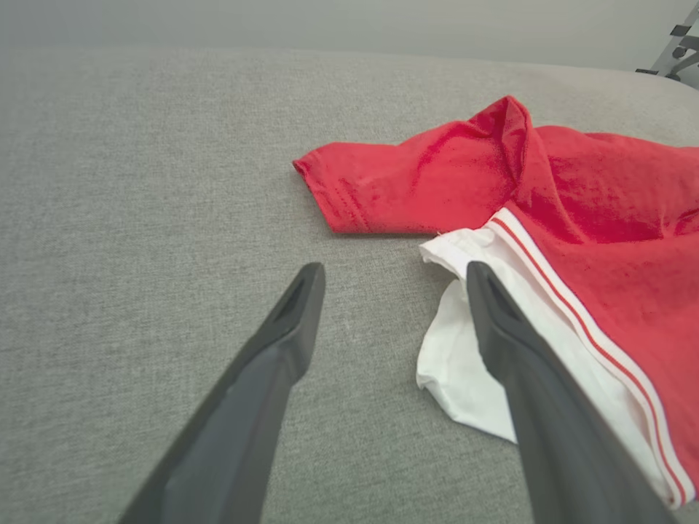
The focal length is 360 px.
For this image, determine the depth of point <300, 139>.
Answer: 234 mm
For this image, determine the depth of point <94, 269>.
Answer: 164 mm
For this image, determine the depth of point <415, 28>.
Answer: 514 mm
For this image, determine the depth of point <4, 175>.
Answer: 190 mm
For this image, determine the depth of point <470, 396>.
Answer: 148 mm
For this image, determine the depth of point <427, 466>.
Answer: 135 mm
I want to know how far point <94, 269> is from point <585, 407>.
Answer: 187 mm
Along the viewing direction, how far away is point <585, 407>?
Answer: 61 mm
